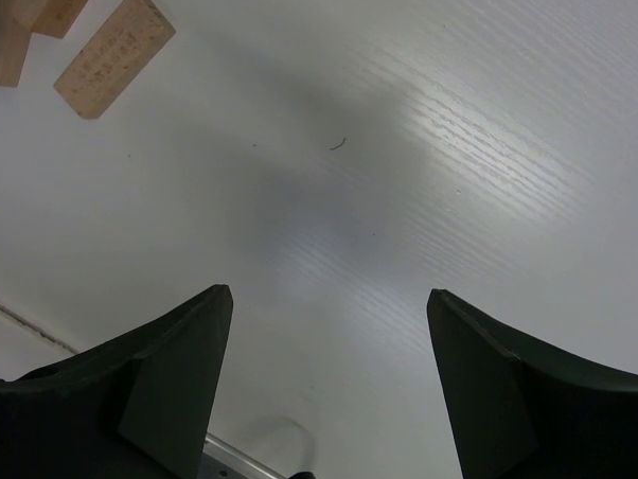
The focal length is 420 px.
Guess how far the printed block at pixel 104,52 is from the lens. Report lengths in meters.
Relative to the camera, the printed block at pixel 104,52 sits at a depth of 0.233 m.
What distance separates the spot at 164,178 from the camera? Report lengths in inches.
The spot at 164,178 has a depth from the camera of 10.4 in.
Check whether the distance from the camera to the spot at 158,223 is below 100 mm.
no
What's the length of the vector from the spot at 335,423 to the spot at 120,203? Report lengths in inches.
The spot at 120,203 lies at a distance from the spot at 335,423 of about 8.3 in.
